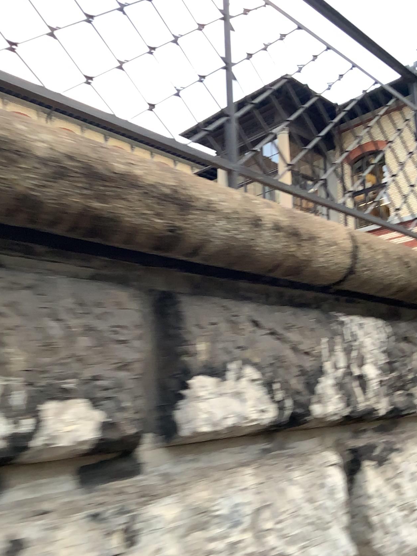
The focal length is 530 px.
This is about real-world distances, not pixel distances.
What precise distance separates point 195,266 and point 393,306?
41.2 inches

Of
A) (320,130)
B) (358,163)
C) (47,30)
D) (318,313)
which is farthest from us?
(358,163)

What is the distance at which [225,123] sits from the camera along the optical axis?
161cm

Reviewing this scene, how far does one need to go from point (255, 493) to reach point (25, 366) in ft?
2.13

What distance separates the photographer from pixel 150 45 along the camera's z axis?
144 centimetres

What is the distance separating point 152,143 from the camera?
1.36 meters

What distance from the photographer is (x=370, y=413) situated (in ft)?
5.91

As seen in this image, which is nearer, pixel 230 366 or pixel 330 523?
pixel 230 366

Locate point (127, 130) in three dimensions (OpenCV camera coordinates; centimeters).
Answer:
(-20, -36, 132)

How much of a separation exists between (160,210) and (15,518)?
61 centimetres

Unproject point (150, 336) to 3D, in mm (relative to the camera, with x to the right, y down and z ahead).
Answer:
(-128, 128, 1169)

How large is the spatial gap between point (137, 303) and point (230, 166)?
590mm

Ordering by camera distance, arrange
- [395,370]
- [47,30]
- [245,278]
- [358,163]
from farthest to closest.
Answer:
[358,163]
[395,370]
[245,278]
[47,30]

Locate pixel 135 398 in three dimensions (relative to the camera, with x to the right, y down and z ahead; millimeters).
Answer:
(-152, 250, 1102)

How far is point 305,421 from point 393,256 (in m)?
0.63

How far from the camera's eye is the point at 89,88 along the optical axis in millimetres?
1272

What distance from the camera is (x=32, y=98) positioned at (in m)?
1.16

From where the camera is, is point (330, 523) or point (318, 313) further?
point (318, 313)

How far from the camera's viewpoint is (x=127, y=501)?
41.0 inches

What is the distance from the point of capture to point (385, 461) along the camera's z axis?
173 centimetres

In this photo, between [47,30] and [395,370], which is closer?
[47,30]

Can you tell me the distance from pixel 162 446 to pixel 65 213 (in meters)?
0.58

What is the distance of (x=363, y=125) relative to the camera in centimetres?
226
